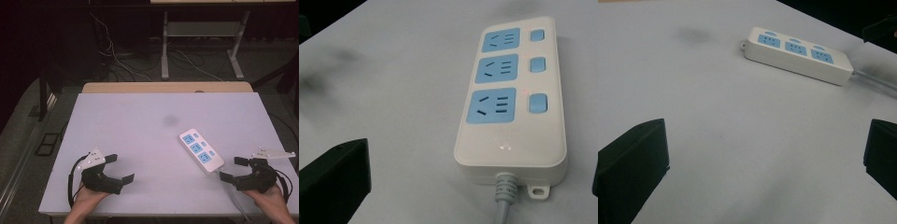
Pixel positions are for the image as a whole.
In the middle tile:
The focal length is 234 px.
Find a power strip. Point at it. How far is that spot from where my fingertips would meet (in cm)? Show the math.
Where the fingertips would meet: at (475, 142), depth ≈ 11.2 cm
Power strip: at (511, 101), depth ≈ 16.9 cm
Forward = object depth - fingertip depth = 16.9 - 11.2 = 5.7 cm
Right of the fingertips ≈ 3.1 cm
Down from the fingertips ≈ -2.6 cm
Distance = √(forward² + right² + down²) = √(5.7² + 3.1² + (-2.6)²) = 7.0 cm
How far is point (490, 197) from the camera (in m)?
0.161
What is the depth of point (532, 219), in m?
0.144
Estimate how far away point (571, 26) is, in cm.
24.6
